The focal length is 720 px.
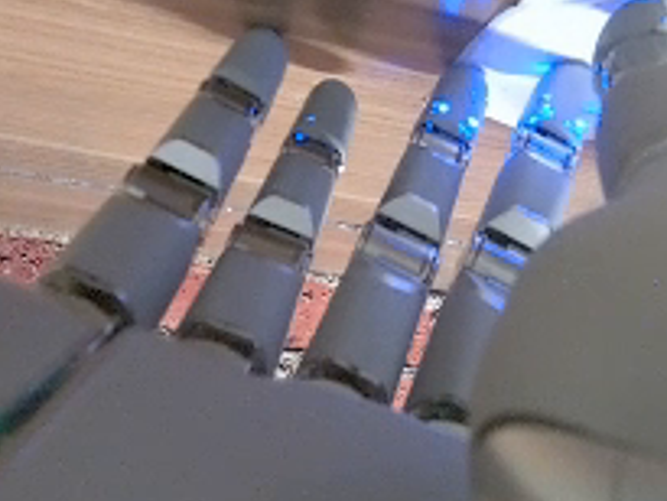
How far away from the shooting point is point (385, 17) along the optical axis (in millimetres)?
158

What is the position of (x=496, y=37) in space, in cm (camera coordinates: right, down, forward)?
(3.6, -4.3, 15.3)

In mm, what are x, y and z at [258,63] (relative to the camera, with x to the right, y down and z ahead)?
(-16, -38, 157)

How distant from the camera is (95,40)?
0.649 ft

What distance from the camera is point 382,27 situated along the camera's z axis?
6.40 inches

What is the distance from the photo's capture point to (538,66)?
0.158 meters

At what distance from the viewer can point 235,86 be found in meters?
0.147

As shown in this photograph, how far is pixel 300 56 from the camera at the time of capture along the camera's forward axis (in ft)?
0.617

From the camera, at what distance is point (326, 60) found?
18.8cm

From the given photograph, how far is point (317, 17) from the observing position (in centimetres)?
16.3

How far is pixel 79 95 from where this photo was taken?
0.250 metres
